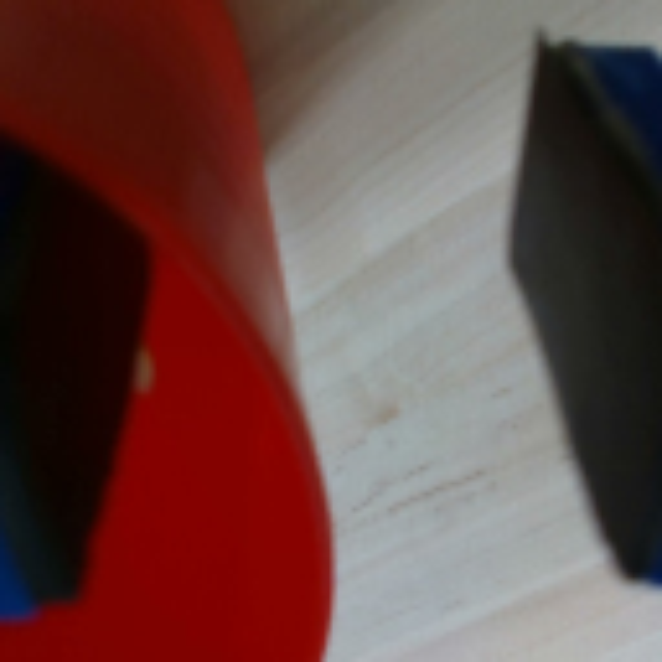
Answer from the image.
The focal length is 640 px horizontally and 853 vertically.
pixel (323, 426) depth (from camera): 15.6 cm
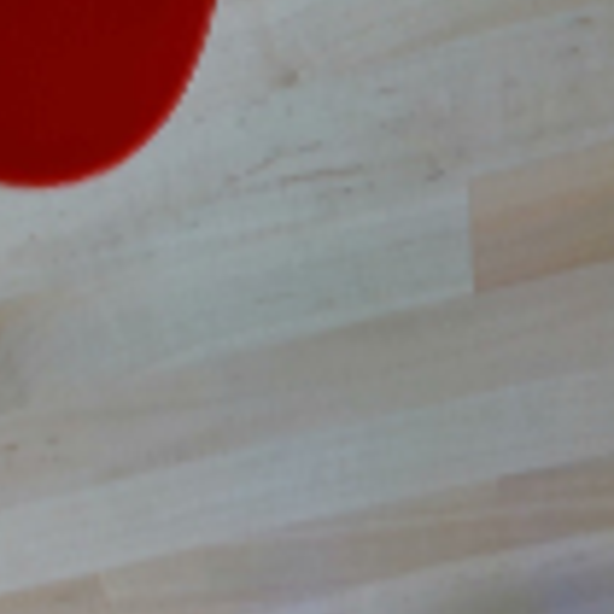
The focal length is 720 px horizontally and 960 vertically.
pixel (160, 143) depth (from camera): 21.9 cm
